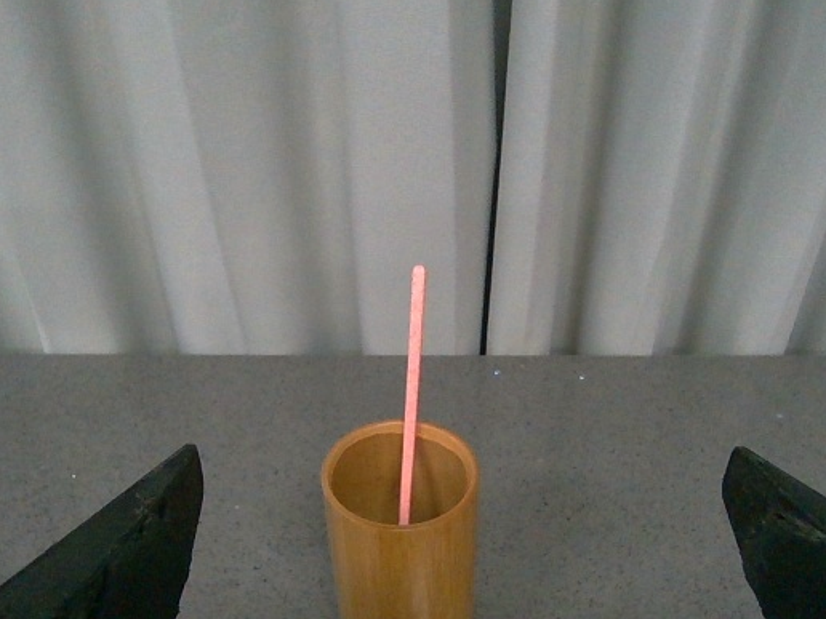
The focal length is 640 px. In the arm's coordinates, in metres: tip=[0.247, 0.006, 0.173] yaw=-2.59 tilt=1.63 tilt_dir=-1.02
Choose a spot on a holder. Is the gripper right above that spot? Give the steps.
Holder: at (400, 578)
Where the gripper would land: below the picture
Offset right in the picture ≈ -0.012 m
Offset up in the picture ≈ 0.138 m
Picture right, in the arm's axes = (cos(yaw), sin(yaw)) = (cos(-2.59), sin(-2.59)) = (-0.852, -0.524)
Picture up, in the arm's axes = (-sin(yaw), cos(yaw)) = (0.524, -0.852)
Move = offset right × picture right + offset up × picture up = -0.012 × (-0.852, -0.524) + 0.138 × (0.524, -0.852) = (0.083, -0.111) m
New position = tip + move = (0.247, 0.006) + (0.083, -0.111) = (0.330, -0.105) m
Length of the move = √(0.083² + (-0.111)²) = 0.139 m
Lined up (within 0.02 m)? 0.139 ≥ 0.02, so no
